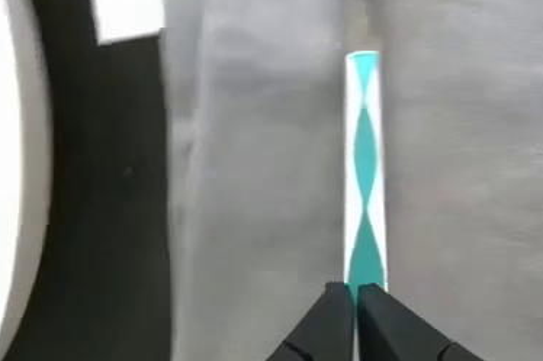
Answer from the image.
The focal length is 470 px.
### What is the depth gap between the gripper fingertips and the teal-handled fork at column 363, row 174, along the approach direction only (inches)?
Something like 0.6 inches.

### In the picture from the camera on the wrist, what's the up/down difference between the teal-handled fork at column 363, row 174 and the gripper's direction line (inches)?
The teal-handled fork at column 363, row 174 is 1.1 inches up.

